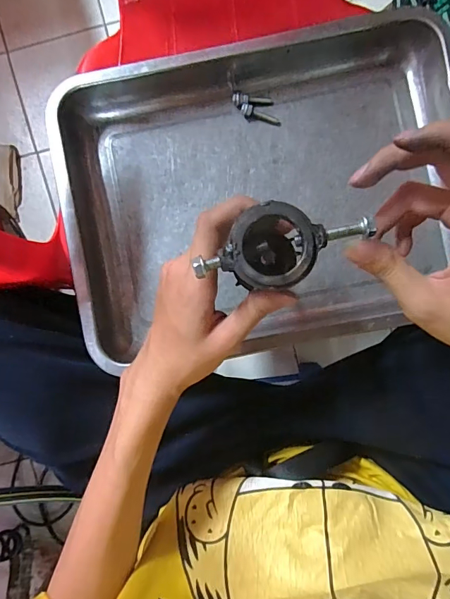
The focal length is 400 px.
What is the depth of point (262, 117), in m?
0.41
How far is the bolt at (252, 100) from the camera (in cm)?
41.8
